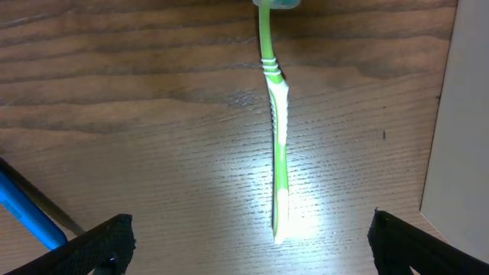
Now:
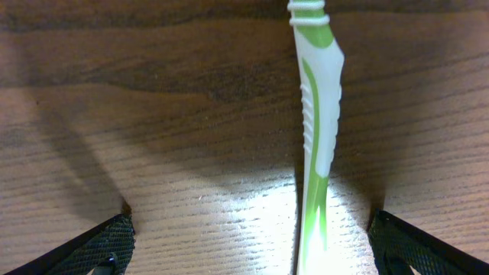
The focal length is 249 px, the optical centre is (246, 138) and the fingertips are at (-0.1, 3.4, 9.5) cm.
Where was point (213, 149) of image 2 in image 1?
[227, 132]
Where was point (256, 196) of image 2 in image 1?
[249, 160]
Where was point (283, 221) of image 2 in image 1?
[265, 174]
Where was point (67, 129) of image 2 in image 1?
[151, 122]
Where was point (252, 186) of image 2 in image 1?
[247, 153]
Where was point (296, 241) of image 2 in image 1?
[273, 188]
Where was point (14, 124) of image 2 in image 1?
[125, 119]
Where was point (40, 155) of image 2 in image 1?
[135, 136]
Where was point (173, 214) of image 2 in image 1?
[202, 170]
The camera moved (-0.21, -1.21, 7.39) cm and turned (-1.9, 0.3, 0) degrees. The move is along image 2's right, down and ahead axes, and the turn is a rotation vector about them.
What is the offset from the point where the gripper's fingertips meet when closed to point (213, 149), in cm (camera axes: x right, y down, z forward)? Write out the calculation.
In image 1: (227, 132)
Lens distortion: small
Corrected for the turn = (227, 132) rotated by (1.9, -0.3, 0) degrees = (226, 124)
Shift in y = 124 - 149 = -25 px
Pixels from centre = 124 - 138 = -14 px
Depth = (focal length · move down - pixels from centre · move ahead) / shift = (249 · (-1.21) - (-14) · 7.39) / (-25) = (-301.29 - (-103.46)) / (-25) = -197.83 / (-25) = 7.9 cm
Right of the camera = (x - centre x) · depth / focal length = (213 - 246) · 7.9 / 249 = -1.0 cm
Down from the camera = (y - centre y) · depth / focal length = (149 - 138) · 7.9 / 249 = 0.3 cm
From the fingertips = (right, down, depth) - fingertips = (-1.0, 0.3, 7.9) - (-0.1, 3.4, 9.5) = (-0.9, -3.1, -1.6) cm
Would closing now pinch that exact spot? no
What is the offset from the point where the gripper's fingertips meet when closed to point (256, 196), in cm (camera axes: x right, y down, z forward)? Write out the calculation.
In image 1: (249, 160)
Lens distortion: small
Corrected for the turn = (249, 160) rotated by (1.9, -0.3, 0) degrees = (248, 152)
Shift in y = 152 - 196 = -44 px
Pixels from centre = 152 - 138 = 14 px
Depth = (focal length · move down - pixels from centre · move ahead) / shift = (249 · (-1.21) - 14 · 7.39) / (-44) = (-301.29 - 103.46) / (-44) = -404.75 / (-44) = 9.2 cm
Right of the camera = (x - centre x) · depth / focal length = (256 - 246) · 9.2 / 249 = 0.4 cm
Down from the camera = (y - centre y) · depth / focal length = (196 - 138) · 9.2 / 249 = 2.1 cm
From the fingertips = (right, down, depth) - fingertips = (0.4, 2.1, 9.2) - (-0.1, 3.4, 9.5) = (0.5, -1.3, -0.3) cm
Would closing now pinch that exact spot? maybe
